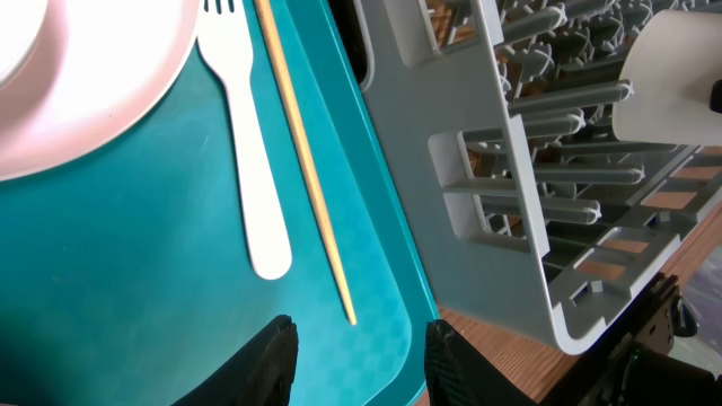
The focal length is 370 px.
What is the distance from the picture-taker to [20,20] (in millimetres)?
139

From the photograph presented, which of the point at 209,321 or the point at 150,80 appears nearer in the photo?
the point at 150,80

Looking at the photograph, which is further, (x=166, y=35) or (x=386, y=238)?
(x=386, y=238)

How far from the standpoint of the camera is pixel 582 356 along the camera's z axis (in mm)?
379

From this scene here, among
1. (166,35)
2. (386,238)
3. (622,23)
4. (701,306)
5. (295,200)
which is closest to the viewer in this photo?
(166,35)

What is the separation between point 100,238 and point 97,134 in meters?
0.048

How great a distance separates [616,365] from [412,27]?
38.6 cm

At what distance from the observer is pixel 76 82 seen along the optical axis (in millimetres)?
149

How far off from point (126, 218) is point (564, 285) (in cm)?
25.1

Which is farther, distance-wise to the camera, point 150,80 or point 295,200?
point 295,200

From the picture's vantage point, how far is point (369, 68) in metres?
0.195

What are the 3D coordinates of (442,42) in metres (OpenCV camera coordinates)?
(0.053, -0.107, 0.242)

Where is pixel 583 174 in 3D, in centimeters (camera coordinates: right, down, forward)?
(15.1, -2.0, 24.7)

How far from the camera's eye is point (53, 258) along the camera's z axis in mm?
157

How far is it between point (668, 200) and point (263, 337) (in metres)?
0.328

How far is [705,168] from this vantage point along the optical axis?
300mm

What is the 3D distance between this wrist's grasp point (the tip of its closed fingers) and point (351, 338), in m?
0.152

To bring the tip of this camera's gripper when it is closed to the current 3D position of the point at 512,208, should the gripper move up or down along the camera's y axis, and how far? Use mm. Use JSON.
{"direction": "up", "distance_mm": 32}

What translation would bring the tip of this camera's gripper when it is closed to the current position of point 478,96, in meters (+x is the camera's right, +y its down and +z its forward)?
(0.050, -0.079, 0.058)

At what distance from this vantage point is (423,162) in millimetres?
199

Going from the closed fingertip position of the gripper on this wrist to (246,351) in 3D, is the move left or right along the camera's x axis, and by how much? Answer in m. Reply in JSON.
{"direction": "left", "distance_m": 0.022}

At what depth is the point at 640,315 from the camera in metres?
0.400

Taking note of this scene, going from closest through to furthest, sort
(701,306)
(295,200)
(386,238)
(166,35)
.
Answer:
(166,35), (295,200), (386,238), (701,306)

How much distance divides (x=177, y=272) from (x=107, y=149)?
65 mm

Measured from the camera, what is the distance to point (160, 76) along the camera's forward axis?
0.157m

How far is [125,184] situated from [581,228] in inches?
12.14

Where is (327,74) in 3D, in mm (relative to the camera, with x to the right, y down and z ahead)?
(-19, -73, 206)
